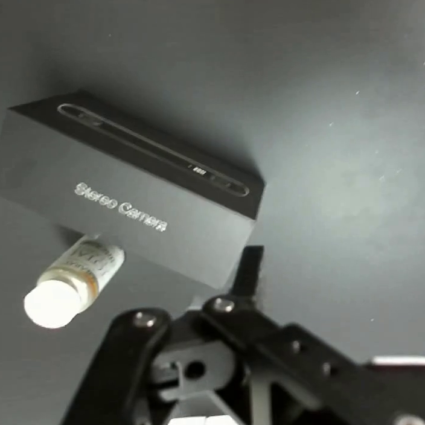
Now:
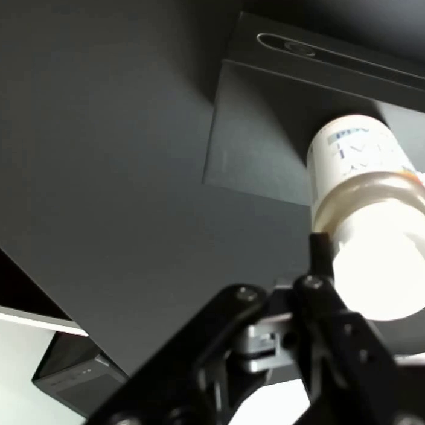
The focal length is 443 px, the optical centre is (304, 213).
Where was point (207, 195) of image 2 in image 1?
[36, 223]
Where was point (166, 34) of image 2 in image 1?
[18, 95]
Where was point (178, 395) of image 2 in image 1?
on the gripper
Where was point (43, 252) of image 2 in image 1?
out of view
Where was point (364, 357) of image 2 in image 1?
on the gripper
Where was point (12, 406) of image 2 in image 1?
out of view
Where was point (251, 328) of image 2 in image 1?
on the gripper
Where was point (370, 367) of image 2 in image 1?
on the gripper
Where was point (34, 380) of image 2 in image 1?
out of view
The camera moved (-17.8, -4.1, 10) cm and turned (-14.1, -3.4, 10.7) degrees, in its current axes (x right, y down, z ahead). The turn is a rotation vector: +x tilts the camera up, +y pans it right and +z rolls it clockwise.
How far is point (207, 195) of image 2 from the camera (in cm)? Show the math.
Same point in image 1: (36, 223)
Lens distortion: small
Corrected for the turn = (36, 223) rotated by (14.1, 3.4, -10.7) degrees = (64, 161)
Parallax in x = 64 − 207 = -143 px
Pixels from centre = 64 − 304 = -240 px
Depth = (focal length × move right − pixels from centre × move ahead) / parallax = (443 × (-17.8) − (-240) × 10) / (-143) = (-7885.4 − (-2400)) / (-143) = -5485.4 / (-143) = 38.4 cm
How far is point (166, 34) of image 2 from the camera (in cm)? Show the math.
Same point in image 1: (18, 95)
Lens distortion: small
Corrected for the turn = (18, 95) rotated by (14.1, 3.4, -10.7) degrees = (4, 34)
Parallax in x = 4 − 166 = -162 px
Pixels from centre = 4 − 304 = -300 px
Depth = (focal length × move right − pixels from centre × move ahead) / parallax = (443 × (-17.8) − (-300) × 10) / (-162) = (-7885.4 − (-3000)) / (-162) = -4885.4 / (-162) = 30.2 cm
